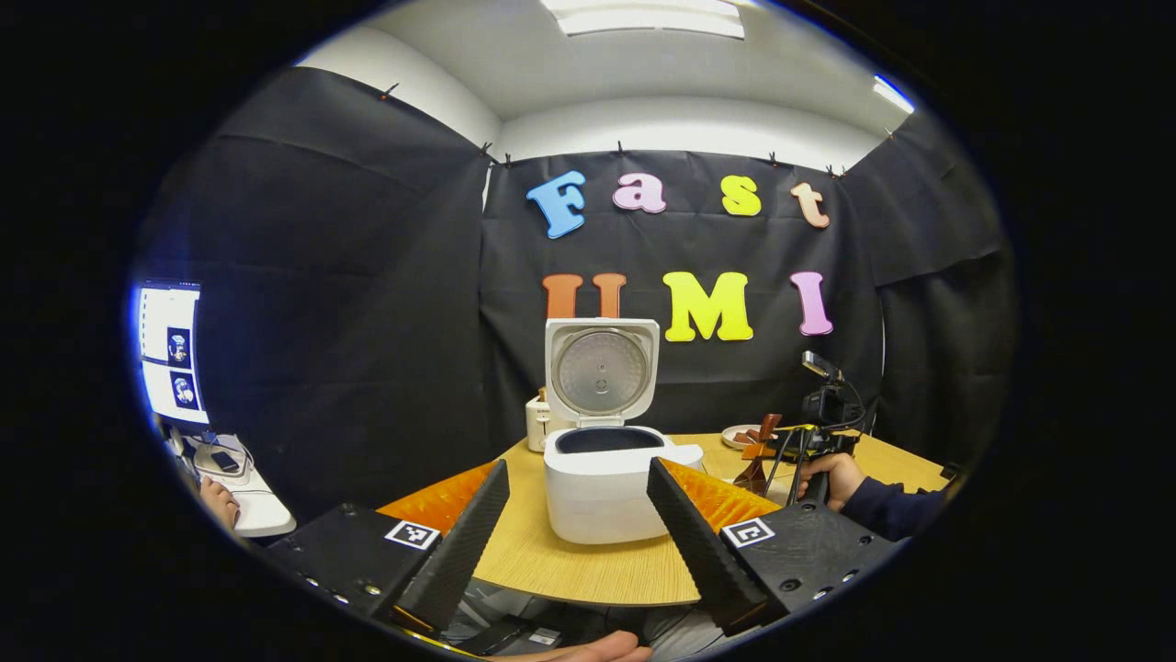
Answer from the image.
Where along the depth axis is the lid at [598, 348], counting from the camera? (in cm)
about 55.5 cm
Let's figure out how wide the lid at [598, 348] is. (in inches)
about 8.6 in
